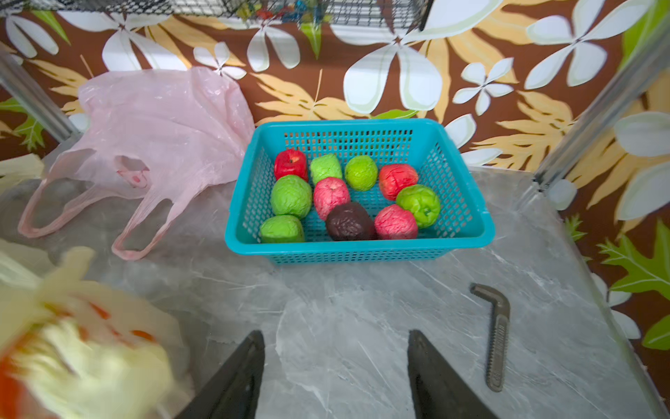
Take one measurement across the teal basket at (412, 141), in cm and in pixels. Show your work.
Real size ≈ 35.7 cm
Opposite edges: (233, 194), (477, 187)
Size in the image = sqrt((477 - 233)^2 + (194 - 187)^2) = 244 px
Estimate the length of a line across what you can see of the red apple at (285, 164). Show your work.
Real size ≈ 5.9 cm
Opposite edges: (274, 163), (307, 166)
Size in the image = sqrt((307 - 274)^2 + (166 - 163)^2) = 33 px
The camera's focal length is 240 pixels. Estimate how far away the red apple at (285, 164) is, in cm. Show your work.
Distance from the camera = focal length * real size / size in the image = 240 * 5.9 / 33 = 42.9 cm
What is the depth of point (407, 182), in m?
0.421
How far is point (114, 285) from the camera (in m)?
0.368
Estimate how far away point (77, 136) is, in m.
0.606
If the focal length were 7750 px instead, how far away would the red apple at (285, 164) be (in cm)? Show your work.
Distance from the camera = focal length * real size / size in the image = 7750 * 5.9 / 33 = 1385.6 cm
